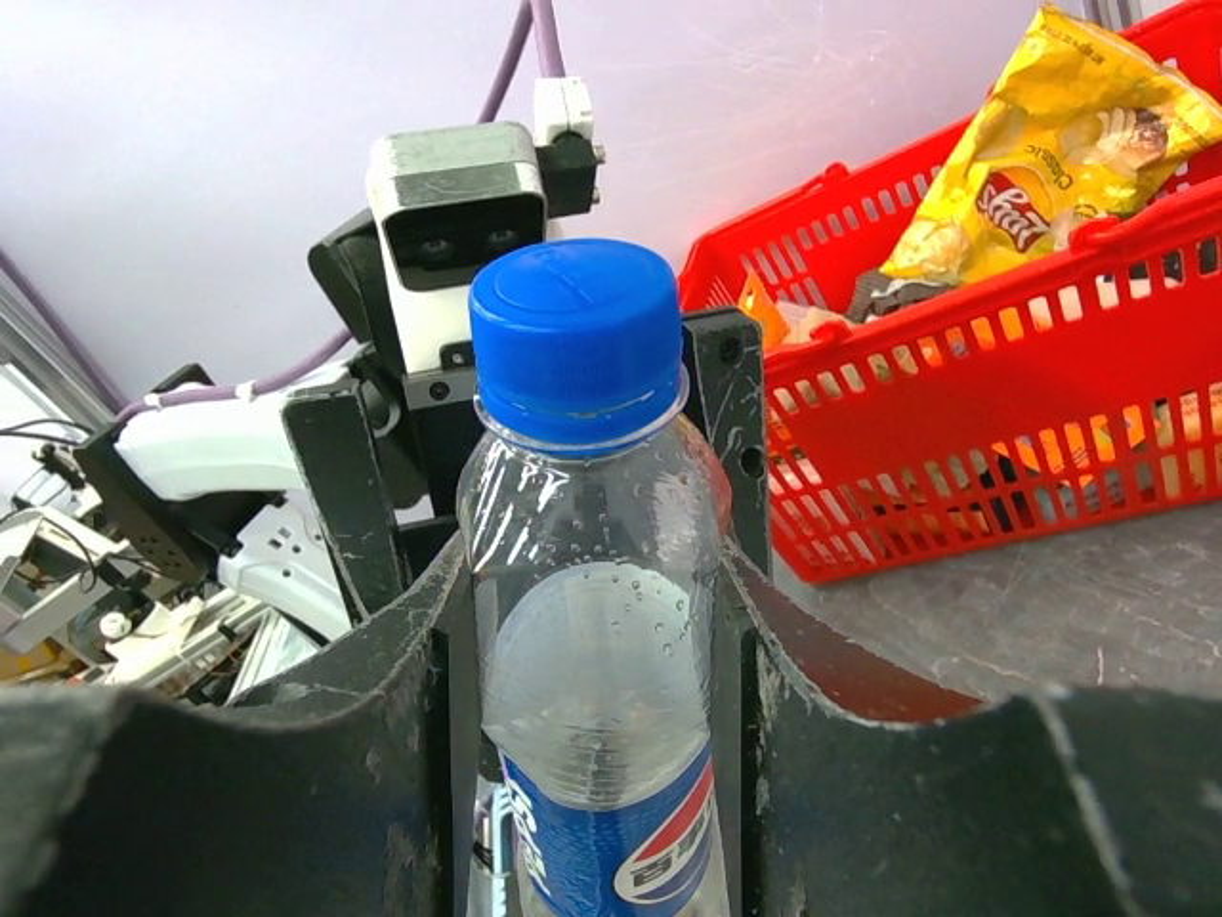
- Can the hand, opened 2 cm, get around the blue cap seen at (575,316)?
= no
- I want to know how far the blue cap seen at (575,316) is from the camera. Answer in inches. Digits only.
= 4
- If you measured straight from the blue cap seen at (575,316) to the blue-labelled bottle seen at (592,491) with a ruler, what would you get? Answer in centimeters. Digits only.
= 3
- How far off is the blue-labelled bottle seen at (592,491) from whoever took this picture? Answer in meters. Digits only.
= 0.11
